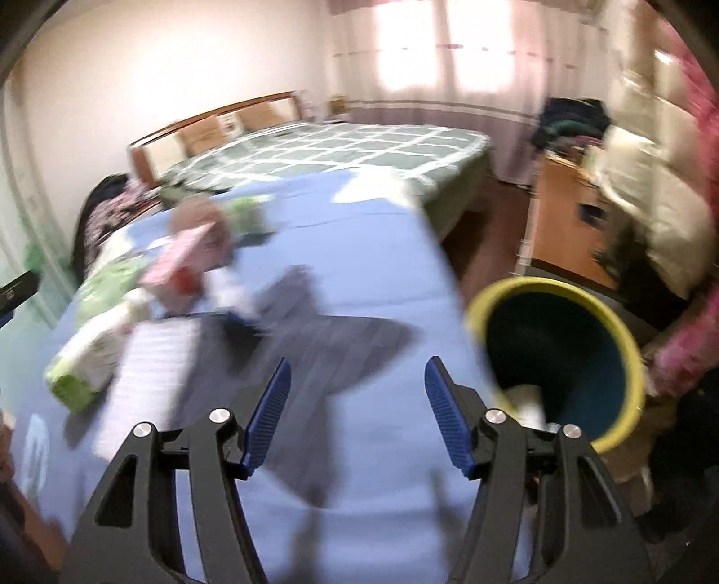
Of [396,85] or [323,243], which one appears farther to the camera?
[396,85]

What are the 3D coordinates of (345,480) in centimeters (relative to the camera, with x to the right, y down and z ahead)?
(-0.6, 10.5, 13.1)

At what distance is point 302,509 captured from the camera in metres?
0.12

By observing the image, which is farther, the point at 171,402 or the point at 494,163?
the point at 494,163

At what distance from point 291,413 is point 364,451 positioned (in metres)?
0.05

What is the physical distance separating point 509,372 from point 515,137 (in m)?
2.68

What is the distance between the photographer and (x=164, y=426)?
0.15 m

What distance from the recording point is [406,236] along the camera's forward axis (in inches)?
12.12

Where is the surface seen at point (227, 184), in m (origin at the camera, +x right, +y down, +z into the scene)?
(-0.658, -0.558, 1.218)

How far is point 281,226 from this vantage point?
0.35 m

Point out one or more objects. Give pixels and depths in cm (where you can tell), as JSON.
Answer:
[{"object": "white wrapper", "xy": [229, 288], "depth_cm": 23.7}, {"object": "bottle", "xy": [90, 355]}, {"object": "pink packet", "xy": [180, 265], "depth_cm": 23.2}, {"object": "wooden cabinet", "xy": [571, 211], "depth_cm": 71.8}, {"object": "yellow-rimmed dark bin", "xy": [557, 355], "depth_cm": 31.7}]

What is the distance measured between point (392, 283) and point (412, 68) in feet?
10.44

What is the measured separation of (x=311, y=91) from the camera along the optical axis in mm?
2709

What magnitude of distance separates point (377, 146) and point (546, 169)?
0.96 metres

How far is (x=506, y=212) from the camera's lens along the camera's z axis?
2100 mm

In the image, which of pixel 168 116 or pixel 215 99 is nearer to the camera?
pixel 168 116

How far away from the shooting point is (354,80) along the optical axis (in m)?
2.63

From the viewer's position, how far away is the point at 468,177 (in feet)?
4.46
